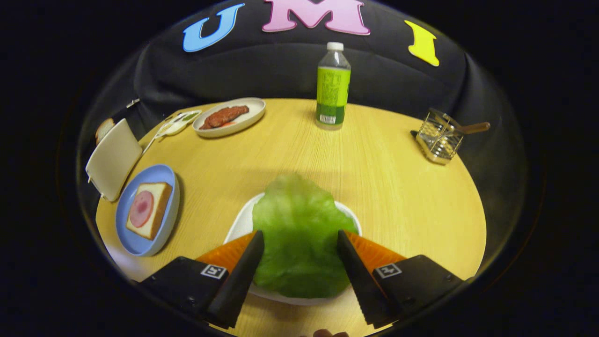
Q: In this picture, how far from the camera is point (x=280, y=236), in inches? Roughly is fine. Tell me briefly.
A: The camera is 5 inches from point (x=280, y=236).
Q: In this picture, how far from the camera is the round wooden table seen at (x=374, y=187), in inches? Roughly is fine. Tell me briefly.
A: The camera is 8 inches from the round wooden table seen at (x=374, y=187).
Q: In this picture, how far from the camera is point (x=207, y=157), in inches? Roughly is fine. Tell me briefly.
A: The camera is 10 inches from point (x=207, y=157).
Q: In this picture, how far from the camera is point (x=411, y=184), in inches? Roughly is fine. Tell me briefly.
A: The camera is 8 inches from point (x=411, y=184).
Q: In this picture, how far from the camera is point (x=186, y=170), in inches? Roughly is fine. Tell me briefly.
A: The camera is 9 inches from point (x=186, y=170).
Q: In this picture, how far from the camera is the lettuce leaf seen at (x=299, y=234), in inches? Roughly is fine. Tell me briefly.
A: The camera is 6 inches from the lettuce leaf seen at (x=299, y=234).
